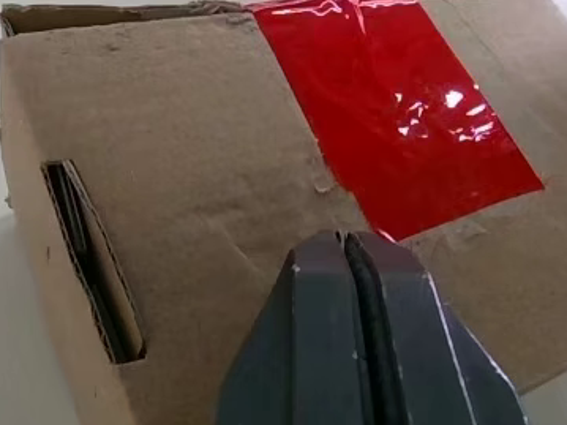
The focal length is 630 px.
[INFO] distance camera to point (x=266, y=15) (metres): 0.138
[INFO] point (x=54, y=48) camera distance (metres): 0.117
[INFO] estimated depth of point (x=193, y=78) (metres): 0.121
